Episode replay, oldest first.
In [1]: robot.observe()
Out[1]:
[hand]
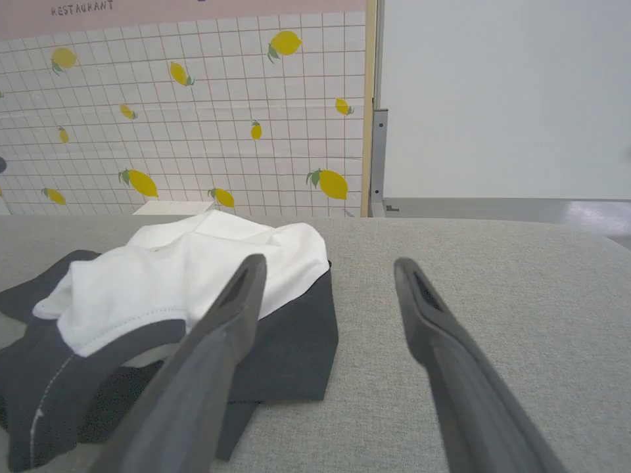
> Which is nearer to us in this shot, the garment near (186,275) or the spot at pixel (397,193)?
The garment near (186,275).
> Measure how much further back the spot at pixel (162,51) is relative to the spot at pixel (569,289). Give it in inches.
Approx. 20 in.
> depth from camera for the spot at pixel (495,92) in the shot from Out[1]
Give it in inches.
Approx. 36 in.
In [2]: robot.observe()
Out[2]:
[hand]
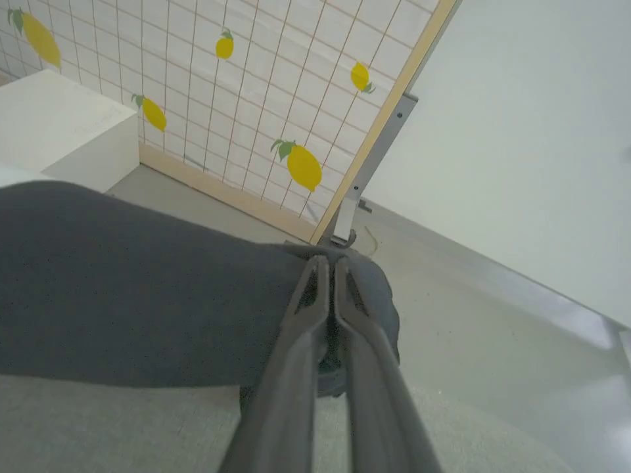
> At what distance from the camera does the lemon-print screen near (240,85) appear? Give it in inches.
Approx. 23 in.
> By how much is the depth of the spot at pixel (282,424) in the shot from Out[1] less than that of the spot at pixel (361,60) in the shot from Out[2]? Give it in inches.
12 in.
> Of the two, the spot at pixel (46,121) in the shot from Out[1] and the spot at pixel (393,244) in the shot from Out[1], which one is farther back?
The spot at pixel (46,121) in the shot from Out[1].
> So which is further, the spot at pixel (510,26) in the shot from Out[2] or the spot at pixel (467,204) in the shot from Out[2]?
The spot at pixel (467,204) in the shot from Out[2].
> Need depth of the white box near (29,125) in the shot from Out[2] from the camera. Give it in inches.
Approx. 22 in.
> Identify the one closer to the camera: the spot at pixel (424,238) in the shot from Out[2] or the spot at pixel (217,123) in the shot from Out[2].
The spot at pixel (217,123) in the shot from Out[2].
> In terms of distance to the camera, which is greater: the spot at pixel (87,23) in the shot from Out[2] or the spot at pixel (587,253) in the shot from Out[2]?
The spot at pixel (587,253) in the shot from Out[2].
